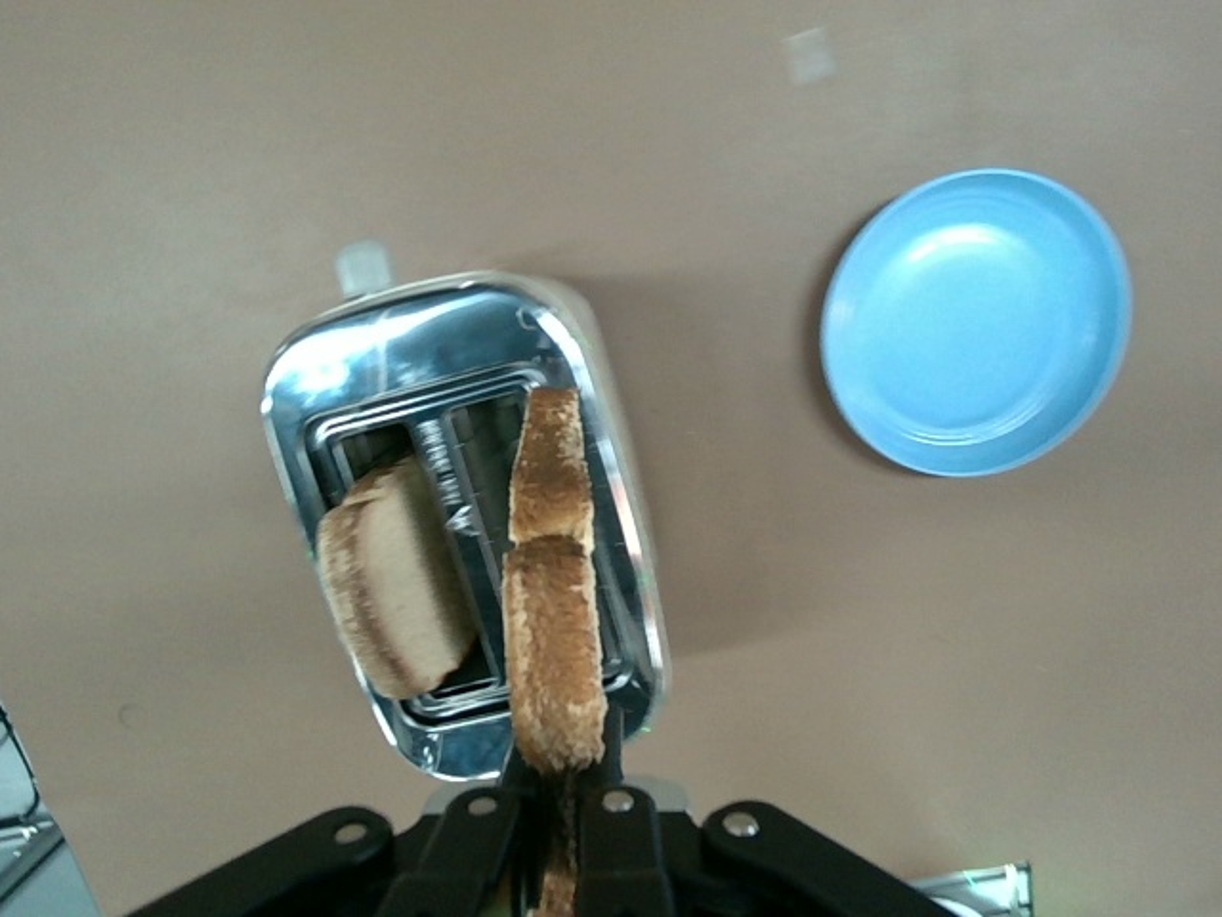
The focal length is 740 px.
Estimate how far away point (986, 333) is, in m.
0.492
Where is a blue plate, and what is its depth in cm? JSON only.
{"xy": [978, 310], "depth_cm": 48.9}
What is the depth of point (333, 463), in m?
0.333
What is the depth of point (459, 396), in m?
0.325
